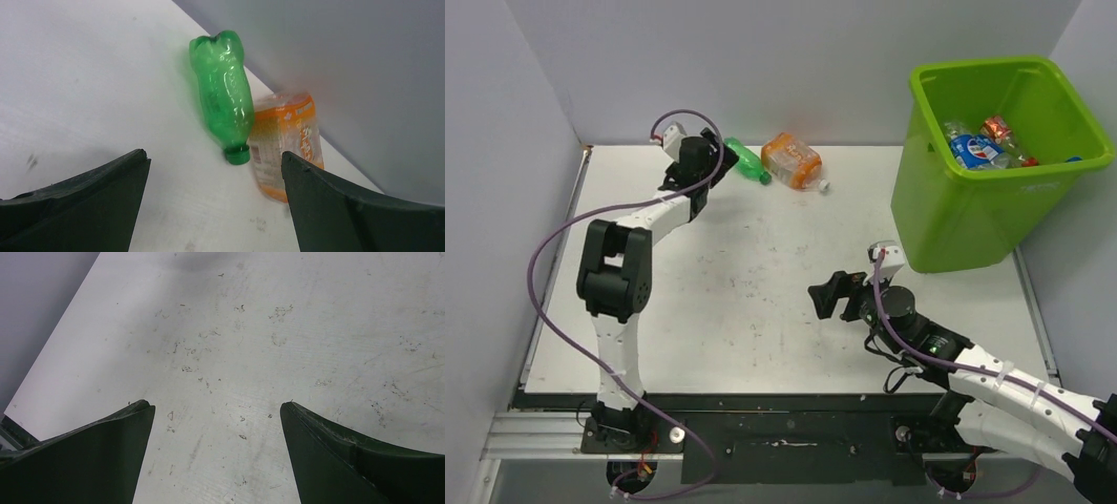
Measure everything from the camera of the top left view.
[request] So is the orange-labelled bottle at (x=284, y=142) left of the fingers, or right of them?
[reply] right
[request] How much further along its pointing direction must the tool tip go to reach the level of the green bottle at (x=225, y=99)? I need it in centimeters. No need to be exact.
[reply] 10 cm
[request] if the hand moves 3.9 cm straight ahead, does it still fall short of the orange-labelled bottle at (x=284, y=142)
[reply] yes
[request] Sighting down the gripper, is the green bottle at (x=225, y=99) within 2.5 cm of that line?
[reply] no
